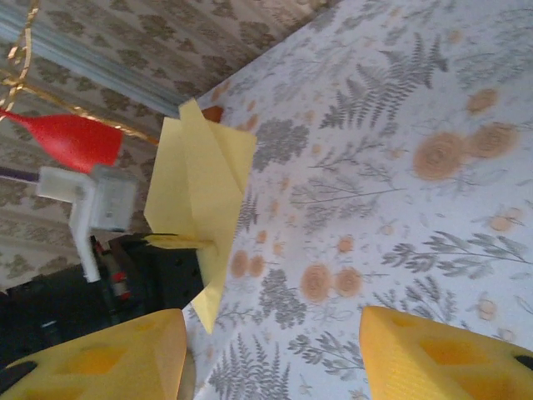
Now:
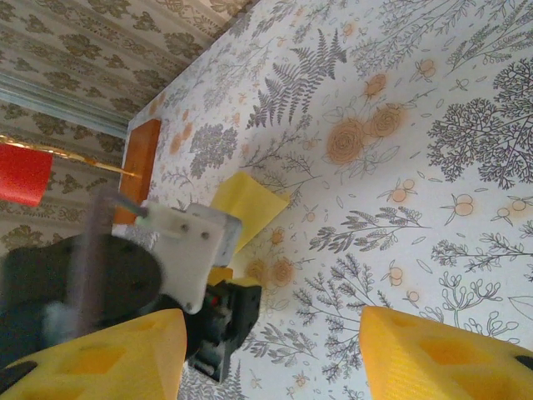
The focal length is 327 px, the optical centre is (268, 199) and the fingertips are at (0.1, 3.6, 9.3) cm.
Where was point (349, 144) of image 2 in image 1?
[442, 160]
